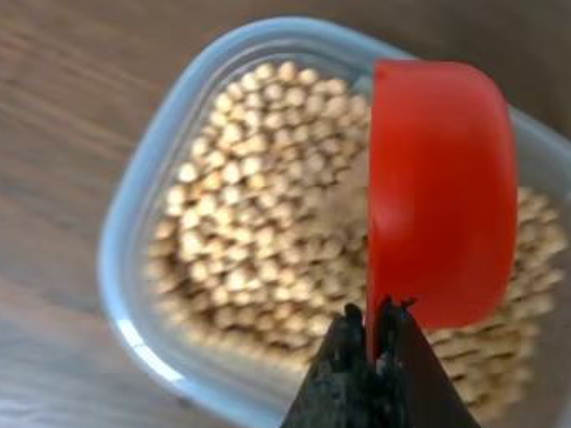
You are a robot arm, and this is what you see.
Measured end to end, the scoop is approximately 2.2 inches.
Measured in 3D, the distance from the scoop @ (440, 144) to the bowl @ (240, 388) is 3.7 inches.
Comparing the scoop and the bowl, the smaller distance from the camera belongs to the scoop.
To grasp the scoop, the gripper must open about 1.1 inches.
